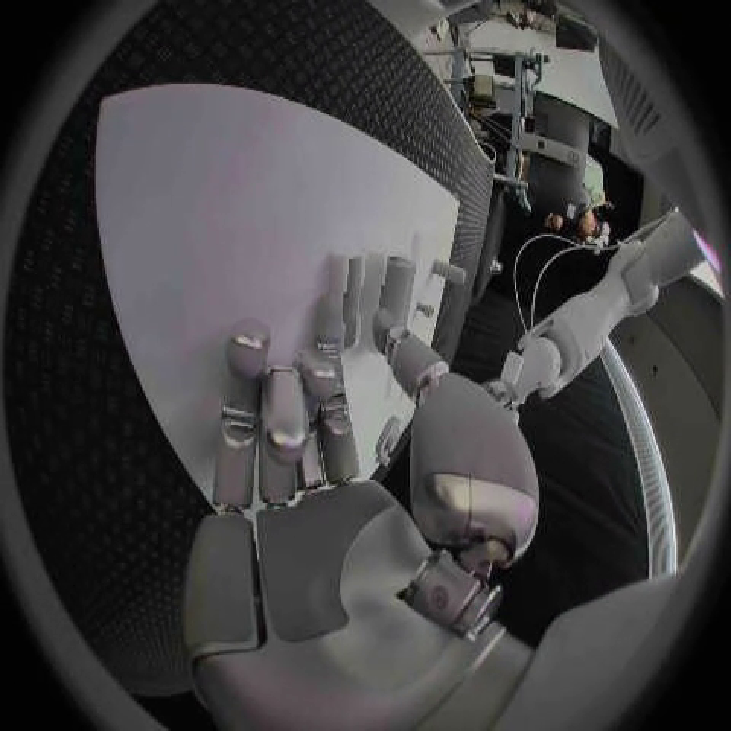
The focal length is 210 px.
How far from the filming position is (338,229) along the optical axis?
0.12 meters

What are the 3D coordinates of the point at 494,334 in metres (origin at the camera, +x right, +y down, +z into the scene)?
(1.100, -0.195, 1.461)

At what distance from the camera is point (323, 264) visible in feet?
0.39

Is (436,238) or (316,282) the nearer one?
(316,282)

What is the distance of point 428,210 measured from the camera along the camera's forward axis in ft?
0.64

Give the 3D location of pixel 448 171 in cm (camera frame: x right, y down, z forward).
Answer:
(11.8, -20.5, 21.1)

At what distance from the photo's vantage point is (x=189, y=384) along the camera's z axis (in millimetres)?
77

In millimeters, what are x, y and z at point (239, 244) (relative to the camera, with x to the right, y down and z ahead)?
(-54, -43, 77)

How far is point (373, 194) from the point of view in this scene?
0.13 metres

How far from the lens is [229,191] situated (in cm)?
6.3

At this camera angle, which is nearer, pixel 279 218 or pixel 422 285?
pixel 279 218

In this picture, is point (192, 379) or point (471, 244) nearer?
point (192, 379)

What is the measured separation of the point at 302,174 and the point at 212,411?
0.11 meters

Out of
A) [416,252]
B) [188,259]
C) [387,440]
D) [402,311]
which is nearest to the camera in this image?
[188,259]

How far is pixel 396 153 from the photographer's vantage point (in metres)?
0.13

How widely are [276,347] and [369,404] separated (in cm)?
15.0

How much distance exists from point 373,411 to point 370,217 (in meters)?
0.19

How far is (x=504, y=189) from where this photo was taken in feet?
2.73

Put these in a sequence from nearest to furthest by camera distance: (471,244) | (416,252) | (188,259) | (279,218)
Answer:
(188,259), (279,218), (416,252), (471,244)

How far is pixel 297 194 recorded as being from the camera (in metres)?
0.09

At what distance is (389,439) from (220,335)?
0.29 meters

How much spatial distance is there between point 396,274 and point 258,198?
98 mm
